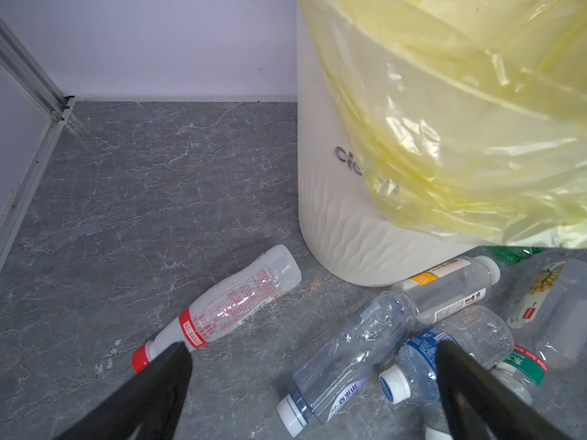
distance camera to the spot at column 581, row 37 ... 7.6 in
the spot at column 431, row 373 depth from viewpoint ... 10.1 in
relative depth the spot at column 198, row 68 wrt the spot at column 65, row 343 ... 6.6 in
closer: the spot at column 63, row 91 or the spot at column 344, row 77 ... the spot at column 344, row 77
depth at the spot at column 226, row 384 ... 11.9 in
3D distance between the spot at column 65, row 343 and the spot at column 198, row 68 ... 17.9 in
